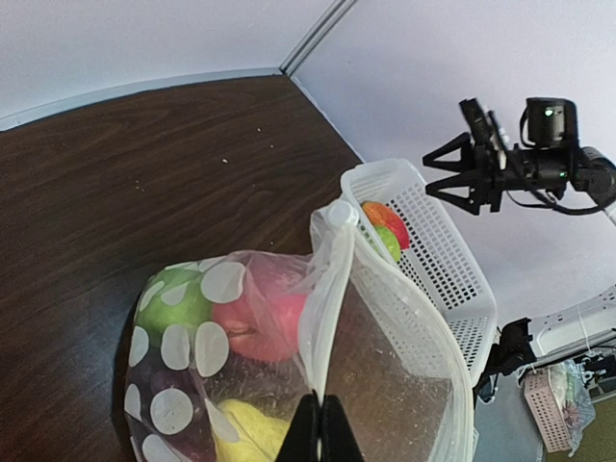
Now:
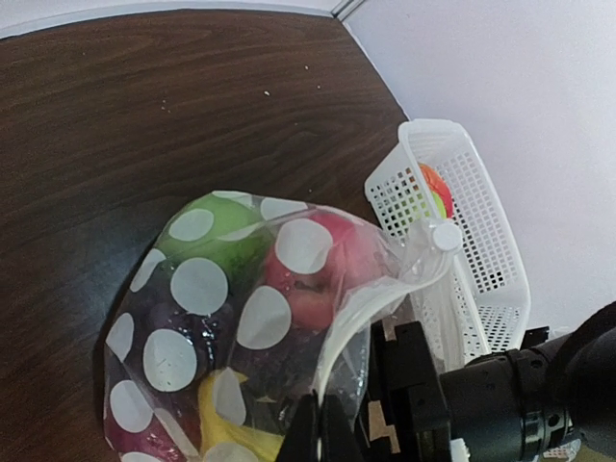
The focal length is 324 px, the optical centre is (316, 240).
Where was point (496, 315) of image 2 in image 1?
[466, 327]
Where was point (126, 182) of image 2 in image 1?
[115, 255]
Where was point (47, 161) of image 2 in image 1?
[47, 242]
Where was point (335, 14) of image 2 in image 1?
[283, 70]
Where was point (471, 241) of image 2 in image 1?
[432, 263]
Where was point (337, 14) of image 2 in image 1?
[285, 70]
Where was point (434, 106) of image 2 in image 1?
[383, 144]
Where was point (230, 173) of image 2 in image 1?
[200, 238]
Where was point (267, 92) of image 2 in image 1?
[225, 160]
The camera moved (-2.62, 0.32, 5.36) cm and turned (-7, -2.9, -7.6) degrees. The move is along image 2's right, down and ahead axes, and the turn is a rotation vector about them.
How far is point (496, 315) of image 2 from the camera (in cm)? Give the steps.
Same point in image 1: (466, 327)
Lens distortion: too large to triangulate
Depth by eye ≈ 48.3 cm
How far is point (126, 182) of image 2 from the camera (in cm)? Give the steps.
Same point in image 1: (115, 255)
Lens distortion: too large to triangulate
Depth by eye ≈ 23.6 cm
